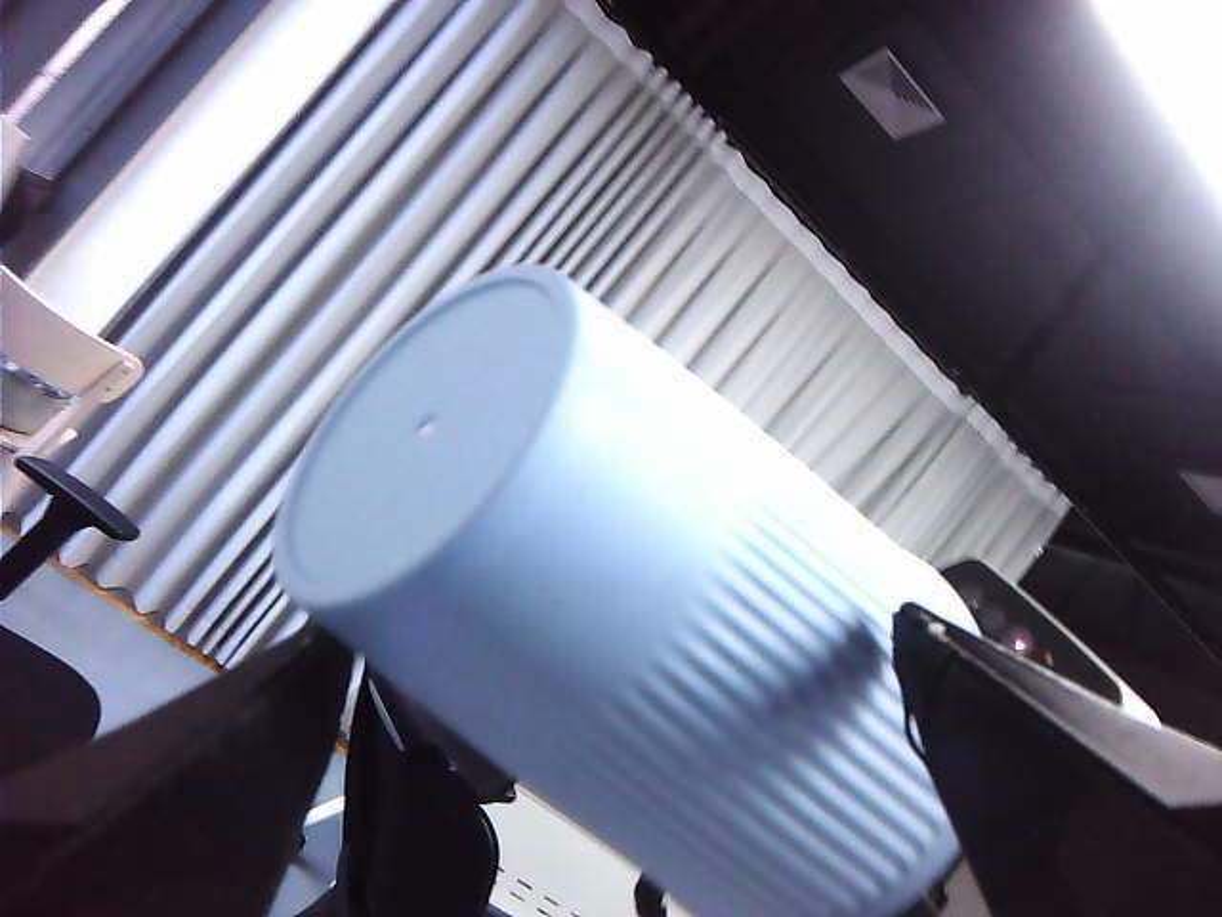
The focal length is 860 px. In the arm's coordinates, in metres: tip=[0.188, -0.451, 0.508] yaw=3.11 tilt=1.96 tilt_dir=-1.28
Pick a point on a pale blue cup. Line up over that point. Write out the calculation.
Pale blue cup: at (573, 574)
Where the gripper would land: (624, 634)
Offset right in the image ~ -0.011 m
Offset up in the image ~ -0.015 m, ignoring height (the point only appears above the landing spot because of the viewpoint)
Image right, in the arm's axes = (cos(yaw), sin(yaw)) = (cos(3.11), sin(3.11)) = (-1.000, 0.032)
Image up, in the arm's axes = (-sin(yaw), cos(yaw)) = (-0.032, -1.000)
Move = offset right * image right + offset up * image up = -0.011 * (-1.000, 0.032) + (-0.015) * (-0.032, -1.000) = (0.011, 0.015) m
Goal = tip + move = (0.188, -0.451) + (0.011, 0.015) = (0.199, -0.436) m
Length of the move = sqrt(0.011**2 + 0.015**2) = 0.019 m
Lined up before moving (within 0.02 m)? 0.019 < 0.02, so yes
